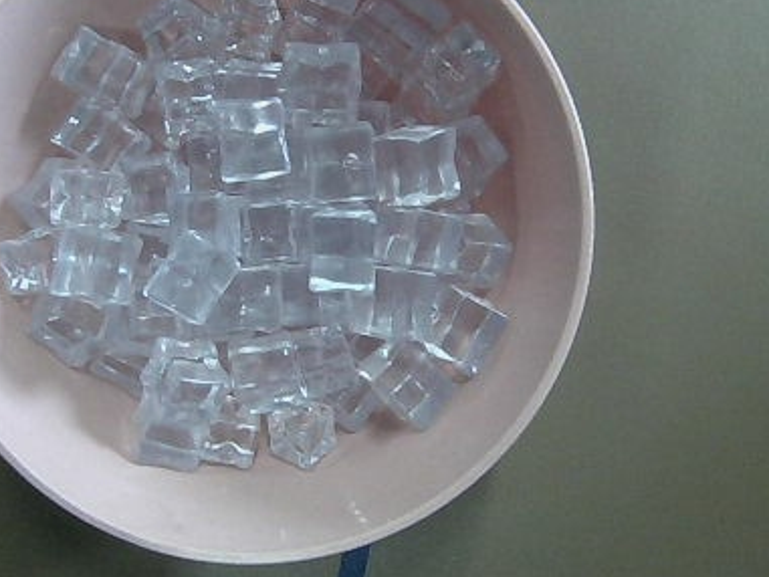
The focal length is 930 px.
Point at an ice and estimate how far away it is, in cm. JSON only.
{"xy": [414, 154], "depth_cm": 30.5}
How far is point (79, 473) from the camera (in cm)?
30.0
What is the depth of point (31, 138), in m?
0.323
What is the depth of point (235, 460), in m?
0.331
